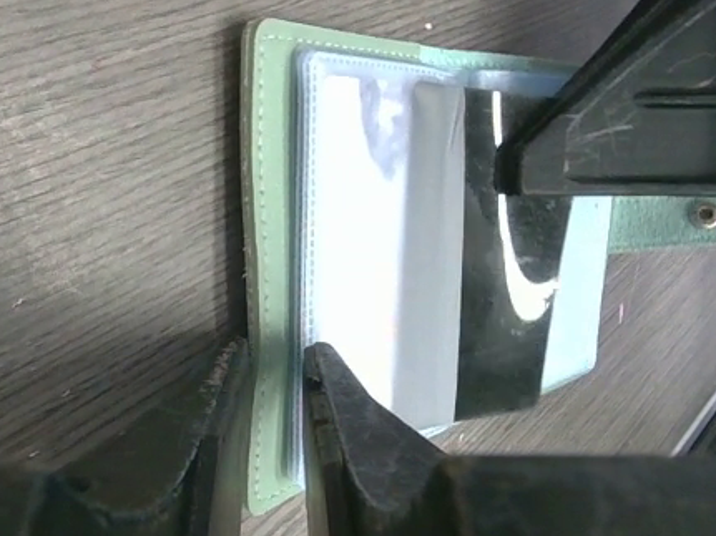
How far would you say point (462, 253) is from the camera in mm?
189

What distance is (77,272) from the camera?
0.397ft

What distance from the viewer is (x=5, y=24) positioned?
0.11 metres

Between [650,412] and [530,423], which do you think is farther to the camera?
[650,412]

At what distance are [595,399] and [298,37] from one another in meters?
0.20

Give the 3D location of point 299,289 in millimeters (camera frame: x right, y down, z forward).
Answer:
(-13, 5, 154)

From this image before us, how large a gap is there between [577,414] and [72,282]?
8.47 inches

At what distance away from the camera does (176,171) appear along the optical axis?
0.437ft

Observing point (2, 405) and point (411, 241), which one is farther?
point (411, 241)

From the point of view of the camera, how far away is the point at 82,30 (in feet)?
0.38

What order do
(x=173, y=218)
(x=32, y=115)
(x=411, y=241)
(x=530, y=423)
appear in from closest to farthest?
(x=32, y=115) < (x=173, y=218) < (x=411, y=241) < (x=530, y=423)

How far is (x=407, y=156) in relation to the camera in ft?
0.56

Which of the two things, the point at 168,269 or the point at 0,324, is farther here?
the point at 168,269

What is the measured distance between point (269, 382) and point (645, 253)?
210 millimetres

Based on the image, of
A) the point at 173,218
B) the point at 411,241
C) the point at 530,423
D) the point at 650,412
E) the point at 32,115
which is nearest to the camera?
the point at 32,115

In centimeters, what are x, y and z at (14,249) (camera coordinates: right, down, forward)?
(-5.6, -0.3, 11.2)

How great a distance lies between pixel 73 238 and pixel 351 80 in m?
0.07

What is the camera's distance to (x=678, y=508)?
0.114 feet

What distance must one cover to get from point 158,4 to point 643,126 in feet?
0.41

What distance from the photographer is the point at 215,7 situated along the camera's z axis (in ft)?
0.44

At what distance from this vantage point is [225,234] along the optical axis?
0.14m

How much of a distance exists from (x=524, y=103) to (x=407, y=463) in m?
0.14

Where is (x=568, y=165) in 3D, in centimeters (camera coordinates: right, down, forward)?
(5.2, -2.6, 18.6)
